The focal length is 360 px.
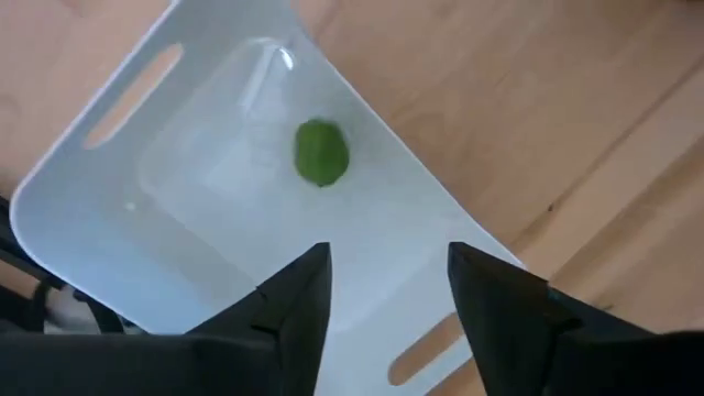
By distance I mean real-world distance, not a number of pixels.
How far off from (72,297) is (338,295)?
17.0cm

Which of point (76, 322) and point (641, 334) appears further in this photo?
point (76, 322)

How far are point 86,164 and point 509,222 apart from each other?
269 mm

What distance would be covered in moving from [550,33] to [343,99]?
132 mm

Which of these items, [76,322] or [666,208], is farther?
[666,208]

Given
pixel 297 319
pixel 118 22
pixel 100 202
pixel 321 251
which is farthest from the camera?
pixel 100 202

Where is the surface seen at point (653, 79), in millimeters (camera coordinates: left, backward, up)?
(-197, -232, 80)

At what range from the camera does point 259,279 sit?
23.5cm

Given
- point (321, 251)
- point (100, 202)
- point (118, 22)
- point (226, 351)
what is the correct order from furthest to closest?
point (100, 202), point (118, 22), point (321, 251), point (226, 351)

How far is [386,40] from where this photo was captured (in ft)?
0.666

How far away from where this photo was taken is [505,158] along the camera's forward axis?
23.5cm

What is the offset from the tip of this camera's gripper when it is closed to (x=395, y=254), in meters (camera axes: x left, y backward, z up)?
(-0.018, -0.135, -0.017)

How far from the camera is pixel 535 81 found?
222 millimetres

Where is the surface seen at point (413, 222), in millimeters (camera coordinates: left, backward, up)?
(-39, -239, -14)

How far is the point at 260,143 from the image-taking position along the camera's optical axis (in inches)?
8.27

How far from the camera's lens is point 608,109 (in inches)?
9.22

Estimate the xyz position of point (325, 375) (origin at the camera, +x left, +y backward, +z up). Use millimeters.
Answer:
(23, -268, -131)

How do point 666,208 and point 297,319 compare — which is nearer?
point 297,319

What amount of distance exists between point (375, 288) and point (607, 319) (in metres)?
0.197

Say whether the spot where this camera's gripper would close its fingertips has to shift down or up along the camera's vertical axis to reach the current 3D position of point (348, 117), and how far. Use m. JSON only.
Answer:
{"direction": "up", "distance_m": 0.069}

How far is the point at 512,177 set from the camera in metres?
0.240

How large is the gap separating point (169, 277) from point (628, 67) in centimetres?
32.2

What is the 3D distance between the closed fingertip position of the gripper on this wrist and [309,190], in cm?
12.2

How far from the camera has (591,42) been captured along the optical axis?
0.219 meters

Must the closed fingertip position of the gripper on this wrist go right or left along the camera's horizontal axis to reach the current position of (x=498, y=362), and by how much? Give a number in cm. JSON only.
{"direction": "right", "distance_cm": 2.0}

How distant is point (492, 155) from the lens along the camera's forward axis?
23.3cm

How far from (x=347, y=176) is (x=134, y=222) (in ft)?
0.425
